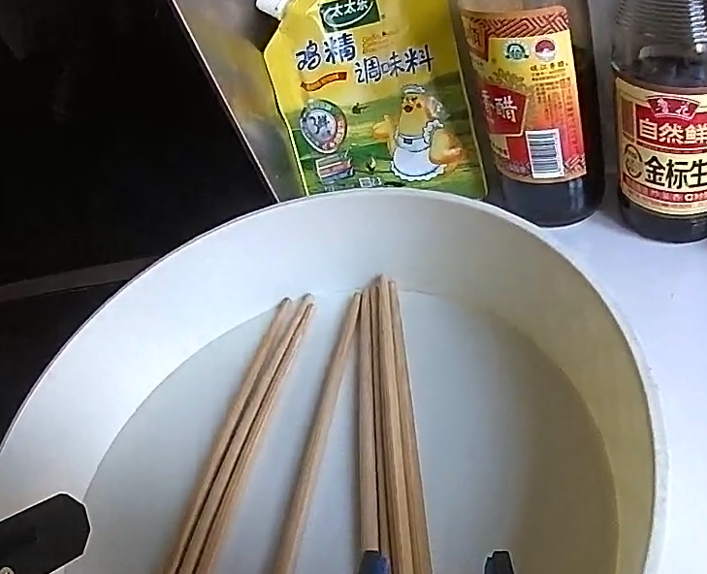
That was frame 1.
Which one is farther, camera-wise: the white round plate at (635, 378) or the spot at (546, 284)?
spot at (546, 284)
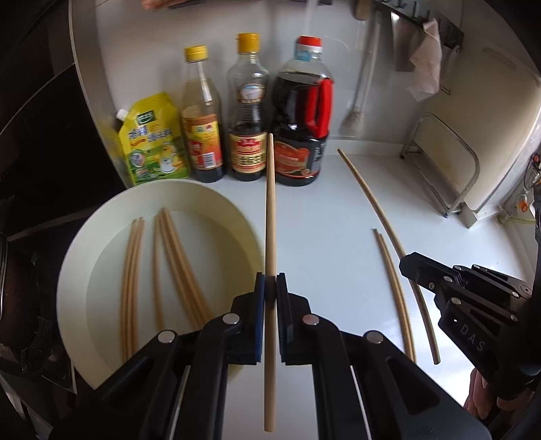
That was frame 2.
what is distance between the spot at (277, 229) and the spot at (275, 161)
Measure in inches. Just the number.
4.8
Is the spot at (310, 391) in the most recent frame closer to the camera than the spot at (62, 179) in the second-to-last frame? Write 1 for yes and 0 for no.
1
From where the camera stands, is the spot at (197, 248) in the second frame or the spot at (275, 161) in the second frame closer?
spot at (197, 248) in the second frame
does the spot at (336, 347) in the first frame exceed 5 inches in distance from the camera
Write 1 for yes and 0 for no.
1
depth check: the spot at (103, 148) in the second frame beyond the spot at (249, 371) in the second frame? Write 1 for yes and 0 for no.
1
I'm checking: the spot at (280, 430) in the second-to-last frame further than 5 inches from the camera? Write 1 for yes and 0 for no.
1
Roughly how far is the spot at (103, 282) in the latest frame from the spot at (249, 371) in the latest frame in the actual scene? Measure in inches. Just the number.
9.4
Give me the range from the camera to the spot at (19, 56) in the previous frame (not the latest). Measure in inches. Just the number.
13.6
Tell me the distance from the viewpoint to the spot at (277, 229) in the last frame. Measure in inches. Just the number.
12.7
